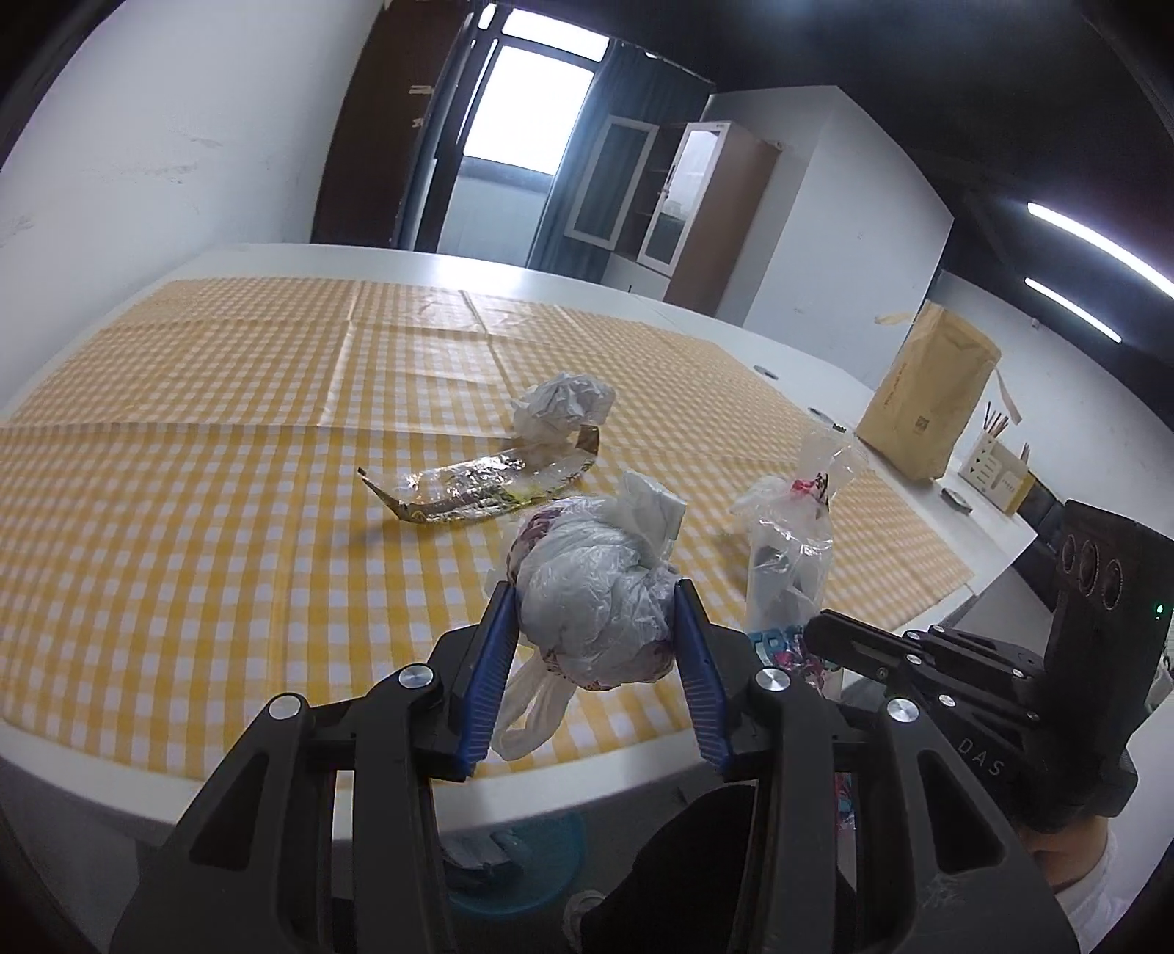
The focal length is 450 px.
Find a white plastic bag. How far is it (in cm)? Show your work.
Pixel: (588, 571)
Endpoints: (519, 611), (670, 624)
Size in pixels = sqrt((670 - 519)^2 + (624 - 611)^2) = 152 px
Physical size ≈ 3.8 cm
Depth = focal length * physical size / size in pixels = 450 * 3.8 / 152 = 11.2 cm
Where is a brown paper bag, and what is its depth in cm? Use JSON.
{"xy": [915, 419], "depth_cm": 67.6}
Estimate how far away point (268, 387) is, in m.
0.320
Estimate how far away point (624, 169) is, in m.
2.634
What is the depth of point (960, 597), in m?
0.412
